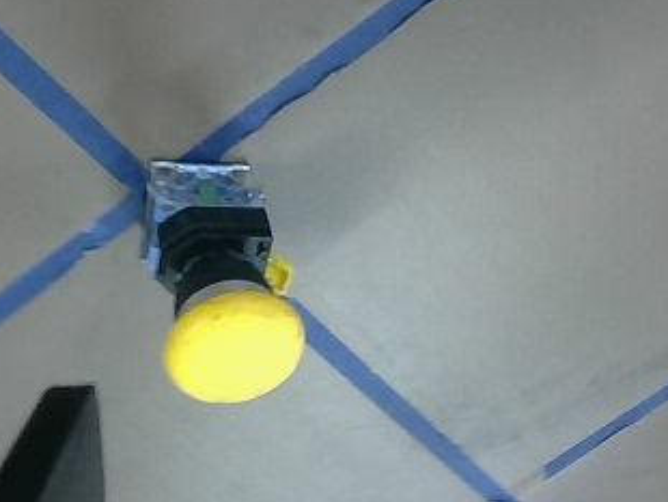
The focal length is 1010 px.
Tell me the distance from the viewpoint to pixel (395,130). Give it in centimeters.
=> 32.7
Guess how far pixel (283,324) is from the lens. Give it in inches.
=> 10.6
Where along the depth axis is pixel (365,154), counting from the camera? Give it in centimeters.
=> 33.1
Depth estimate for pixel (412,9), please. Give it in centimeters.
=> 30.1
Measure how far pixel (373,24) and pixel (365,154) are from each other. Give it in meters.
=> 0.047
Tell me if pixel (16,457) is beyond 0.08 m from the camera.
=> Yes.
